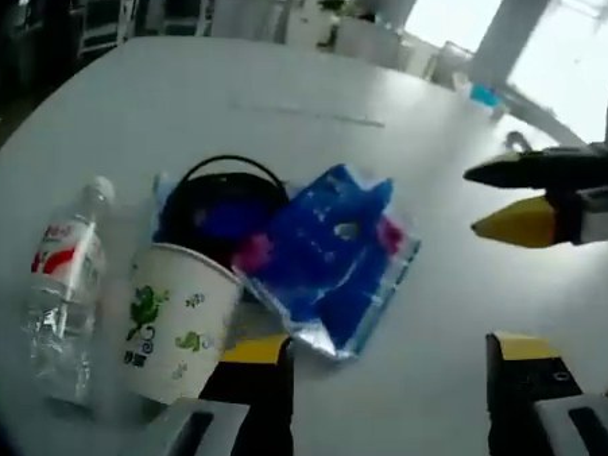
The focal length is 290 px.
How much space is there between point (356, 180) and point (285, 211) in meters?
0.068

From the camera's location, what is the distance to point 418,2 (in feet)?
9.837

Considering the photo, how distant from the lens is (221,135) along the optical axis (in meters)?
0.368

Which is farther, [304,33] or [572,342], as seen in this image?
[304,33]

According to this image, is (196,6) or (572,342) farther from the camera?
(196,6)

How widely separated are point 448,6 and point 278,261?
407.3 cm

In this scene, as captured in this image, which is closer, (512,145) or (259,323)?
(259,323)

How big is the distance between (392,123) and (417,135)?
0.057 m

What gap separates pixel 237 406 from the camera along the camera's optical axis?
0.236ft

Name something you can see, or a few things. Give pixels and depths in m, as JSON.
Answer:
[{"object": "cup", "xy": [179, 324], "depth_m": 0.131}]

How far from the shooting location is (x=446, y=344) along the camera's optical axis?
8.19 inches

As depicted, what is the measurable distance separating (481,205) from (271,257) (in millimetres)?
358

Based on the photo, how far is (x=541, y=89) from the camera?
1.651 m

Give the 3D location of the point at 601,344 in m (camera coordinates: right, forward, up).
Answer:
(0.393, 0.206, -0.177)

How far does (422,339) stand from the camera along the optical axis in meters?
0.211

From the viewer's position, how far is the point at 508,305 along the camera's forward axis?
0.808ft

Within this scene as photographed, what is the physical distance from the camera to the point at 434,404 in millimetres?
169

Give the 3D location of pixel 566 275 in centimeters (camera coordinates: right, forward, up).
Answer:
(39.8, 30.0, -8.3)
